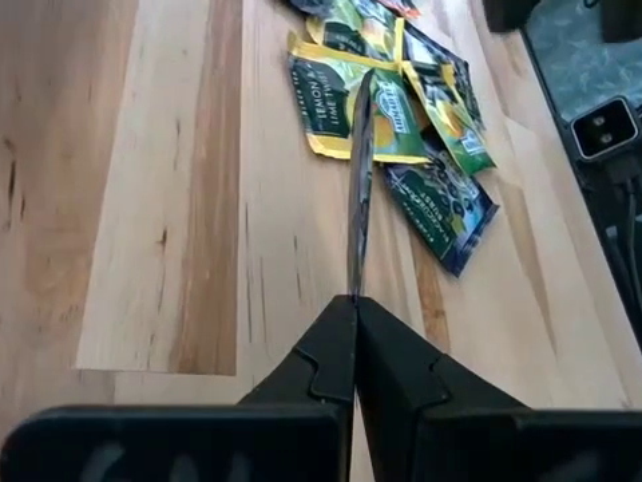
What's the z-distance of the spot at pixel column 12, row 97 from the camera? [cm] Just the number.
12.4
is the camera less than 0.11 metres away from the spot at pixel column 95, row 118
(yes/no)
no
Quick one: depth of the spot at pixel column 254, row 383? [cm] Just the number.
13.3
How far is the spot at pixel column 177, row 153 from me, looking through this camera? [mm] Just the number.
150
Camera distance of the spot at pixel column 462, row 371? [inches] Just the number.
2.7
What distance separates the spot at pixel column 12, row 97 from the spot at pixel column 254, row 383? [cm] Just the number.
11.0
